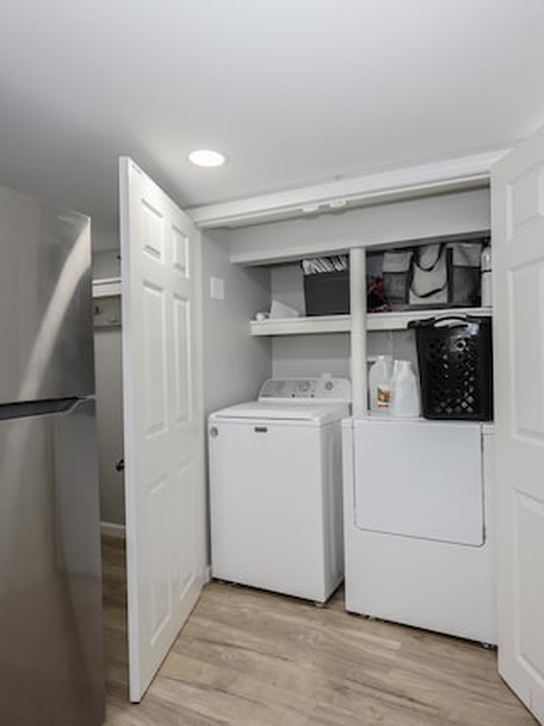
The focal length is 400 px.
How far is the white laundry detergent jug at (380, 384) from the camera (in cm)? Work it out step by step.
Edges: (381, 355), (377, 412)
Physical size ≈ 33.2 cm
Size in the image = sqrt((381 - 377)^2 + (412 - 355)^2) = 57 px
Distance = focal length * physical size / size in the image = 400 * 33.2 / 57 = 233.0 cm
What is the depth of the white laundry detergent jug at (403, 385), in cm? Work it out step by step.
Edges: (405, 359), (405, 418)
Physical size ≈ 29.5 cm
Size in the image = 418 - 359 = 59 px
Distance = focal length * physical size / size in the image = 400 * 29.5 / 59 = 200.0 cm
